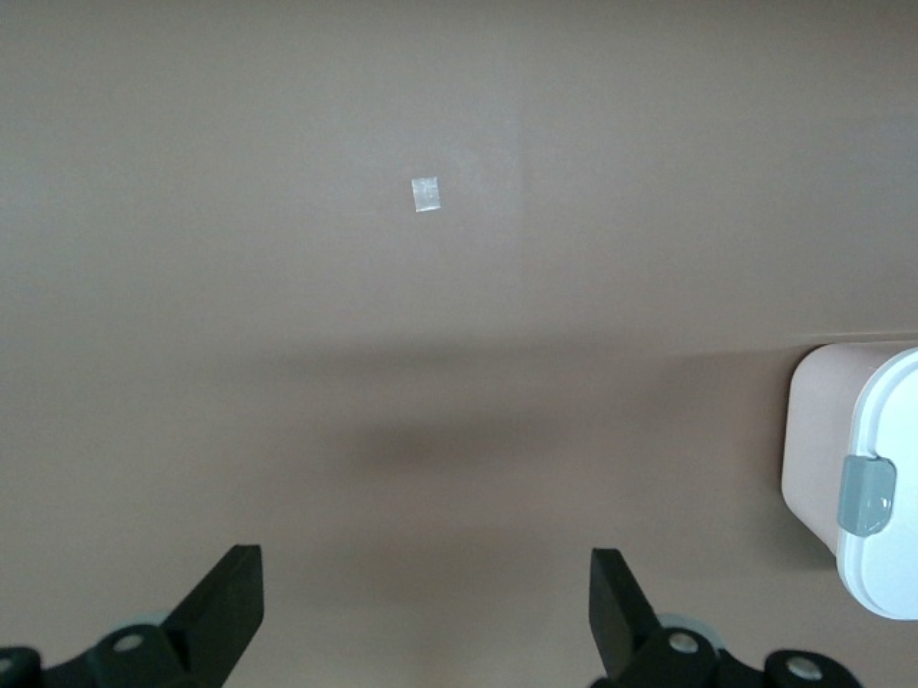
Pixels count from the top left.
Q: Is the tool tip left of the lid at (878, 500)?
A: yes
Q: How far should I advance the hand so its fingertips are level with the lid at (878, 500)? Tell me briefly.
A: About 10.7 in, forward only.
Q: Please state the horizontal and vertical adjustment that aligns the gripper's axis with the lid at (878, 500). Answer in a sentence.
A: The gripper should go 13.5 in to the right and 3.2 in down.
